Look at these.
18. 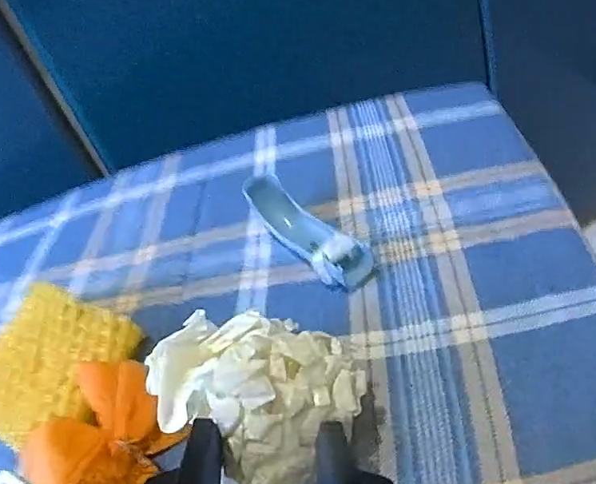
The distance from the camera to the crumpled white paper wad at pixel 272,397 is 0.111 m.
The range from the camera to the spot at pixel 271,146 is 0.307 m.
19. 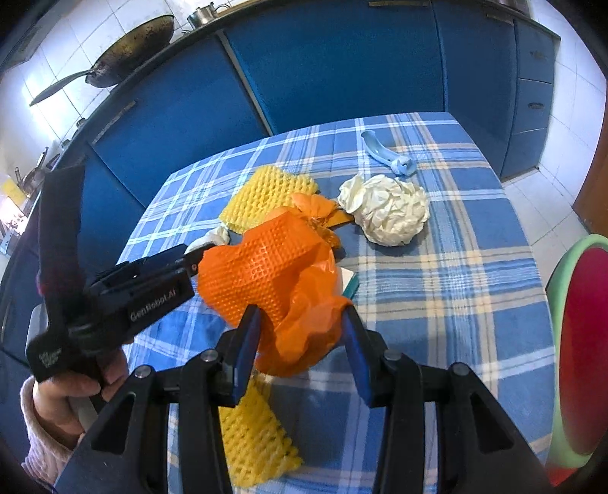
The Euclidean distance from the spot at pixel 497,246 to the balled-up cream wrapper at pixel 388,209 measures 0.104 m.
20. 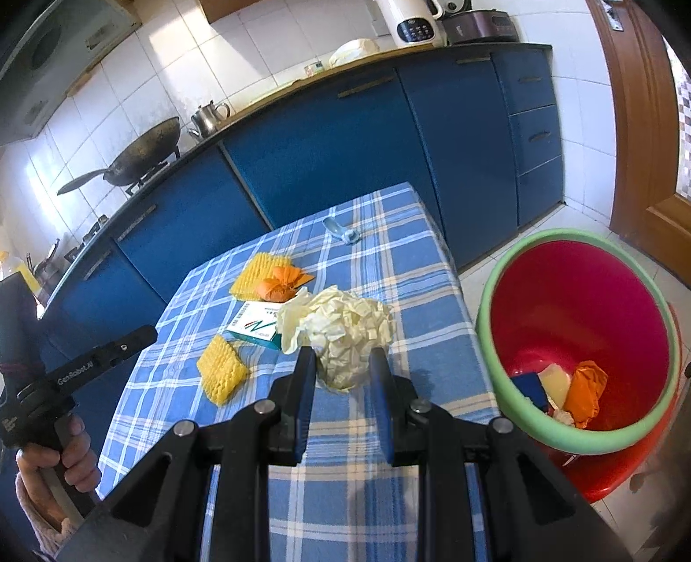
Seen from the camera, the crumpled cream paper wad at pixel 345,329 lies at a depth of 0.110 m.
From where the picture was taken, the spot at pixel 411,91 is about 0.561 m away.
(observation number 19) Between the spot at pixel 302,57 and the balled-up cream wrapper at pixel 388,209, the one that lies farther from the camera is the spot at pixel 302,57.
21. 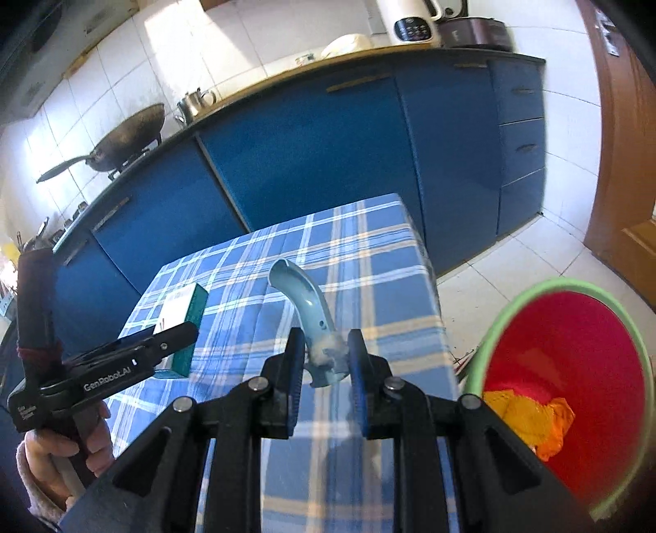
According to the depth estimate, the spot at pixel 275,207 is 0.569 m from the camera.
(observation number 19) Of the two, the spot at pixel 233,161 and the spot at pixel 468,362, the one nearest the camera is the spot at pixel 468,362.
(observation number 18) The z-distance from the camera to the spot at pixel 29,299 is 0.219 m.
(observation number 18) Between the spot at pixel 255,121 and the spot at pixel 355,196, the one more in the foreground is the spot at pixel 355,196.
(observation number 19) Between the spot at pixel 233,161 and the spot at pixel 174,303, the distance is 0.277 m.
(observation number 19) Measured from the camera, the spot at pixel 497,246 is 0.138 m away.
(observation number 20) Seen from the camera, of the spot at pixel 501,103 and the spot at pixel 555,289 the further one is the spot at pixel 501,103.
